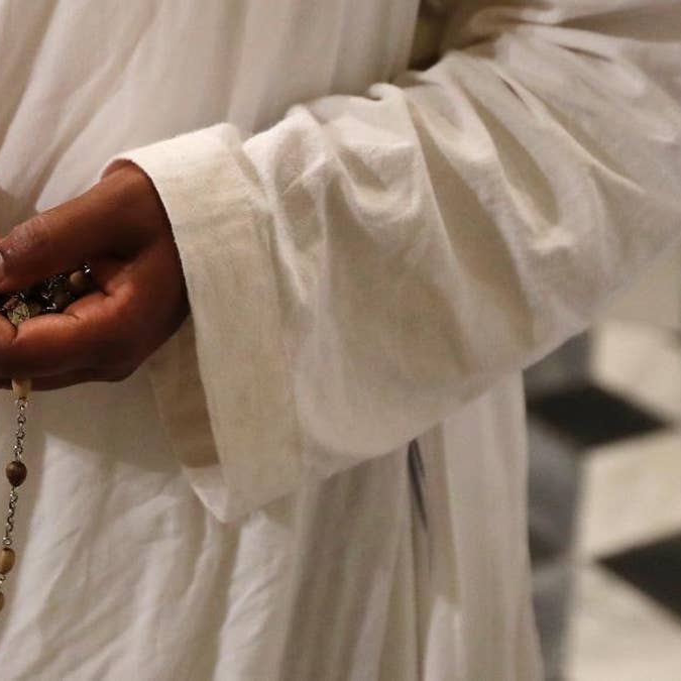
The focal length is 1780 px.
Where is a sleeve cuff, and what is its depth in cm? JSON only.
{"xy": [223, 329], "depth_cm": 66.9}
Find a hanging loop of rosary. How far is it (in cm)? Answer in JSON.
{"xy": [14, 467], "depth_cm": 70.1}
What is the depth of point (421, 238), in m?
0.690
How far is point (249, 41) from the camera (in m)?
0.686
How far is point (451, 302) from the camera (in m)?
0.701
